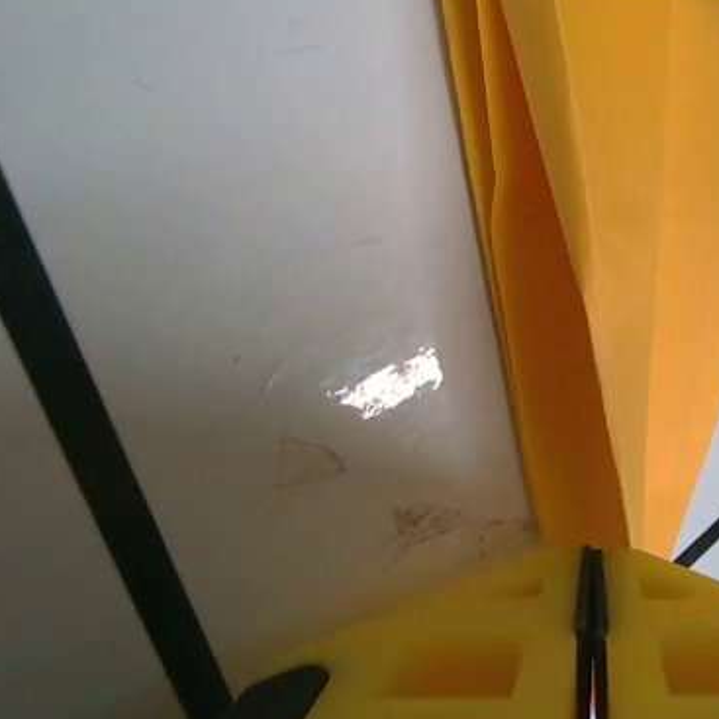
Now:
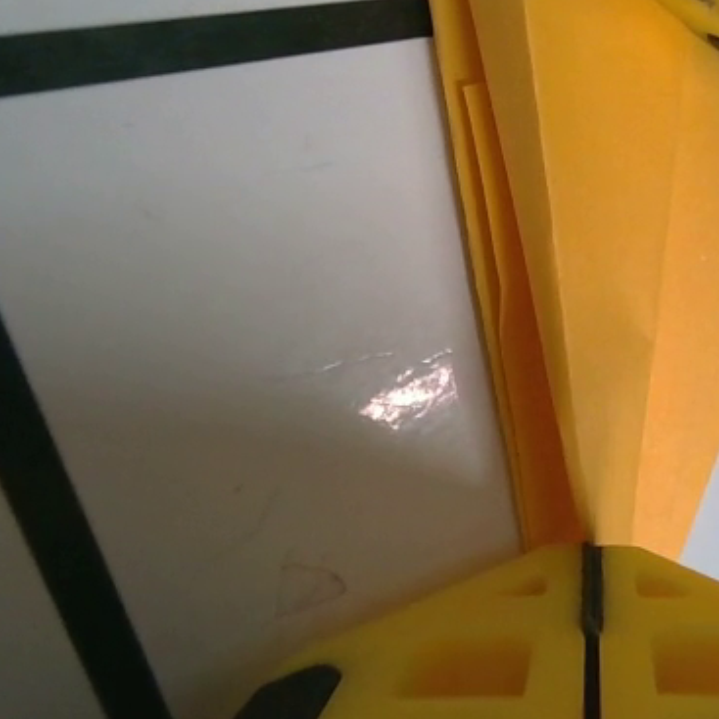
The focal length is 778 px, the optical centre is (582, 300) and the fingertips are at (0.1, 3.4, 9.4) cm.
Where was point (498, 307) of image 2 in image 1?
[491, 196]
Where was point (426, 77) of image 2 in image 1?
out of view
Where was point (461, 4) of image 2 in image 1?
out of view
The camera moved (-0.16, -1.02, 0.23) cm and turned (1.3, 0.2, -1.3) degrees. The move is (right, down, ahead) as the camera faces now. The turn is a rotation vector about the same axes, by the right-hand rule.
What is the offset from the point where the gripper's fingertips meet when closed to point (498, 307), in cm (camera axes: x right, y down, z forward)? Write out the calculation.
In image 1: (491, 196)
Lens distortion: small
Without the rotation = (491, 196) rotated by (-1.3, -0.2, 1.3) degrees = (491, 212)
Disparity in y = 212 - 307 = -95 px
Pixels from centre = 212 - 300 = -88 px
Depth = (focal length × move down - pixels from centre × move ahead) / disparity = (778 × (-1.02) - (-88) × 0.23) / (-95) = (-793.56 - (-20.24)) / (-95) = -773.32 / (-95) = 8.1 cm
Right of the camera = (x - centre x) × depth / focal length = (498 - 582) × 8.1 / 778 = -0.9 cm
Down from the camera = (y - centre y) × depth / focal length = (307 - 300) × 8.1 / 778 = 0.1 cm
From the fingertips = (right, down, depth) - fingertips = (-0.9, 0.1, 8.1) - (0.1, 3.4, 9.4) = (-1.0, -3.3, -1.3) cm
Between the fingers? no
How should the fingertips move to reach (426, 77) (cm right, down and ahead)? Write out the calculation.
In image 1: out of view, so can't triangulate
Estimated depth ≈ 7.6 cm
Right of the camera = (x - centre x) × depth / focal length = (426 - 582) × 7.6 / 778 = -1.5 cm
Down from the camera = (y - centre y) × depth / focal length = (77 - 300) × 7.6 / 778 = -2.2 cm
From the fingertips = (right, down, depth) - fingertips = (-1.5, -2.2, 7.6) - (0.1, 3.4, 9.4) = (-1.6, -5.6, -1.8) cm
Between the fingers? no
